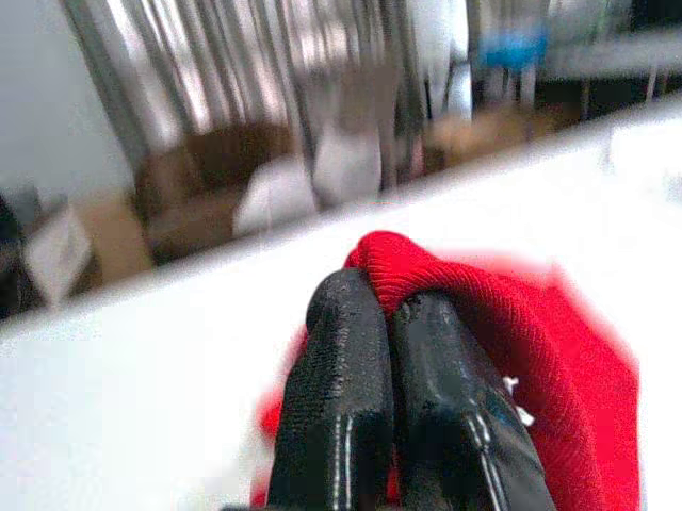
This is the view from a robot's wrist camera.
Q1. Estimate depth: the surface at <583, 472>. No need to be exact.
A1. It's about 8 centimetres away.

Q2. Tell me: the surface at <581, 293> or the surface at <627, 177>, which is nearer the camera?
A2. It's the surface at <581, 293>.

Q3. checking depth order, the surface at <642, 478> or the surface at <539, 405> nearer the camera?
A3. the surface at <539, 405>

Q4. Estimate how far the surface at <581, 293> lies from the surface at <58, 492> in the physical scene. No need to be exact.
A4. Somewhere around 39 centimetres.

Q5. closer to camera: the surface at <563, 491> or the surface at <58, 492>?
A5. The surface at <563, 491>.

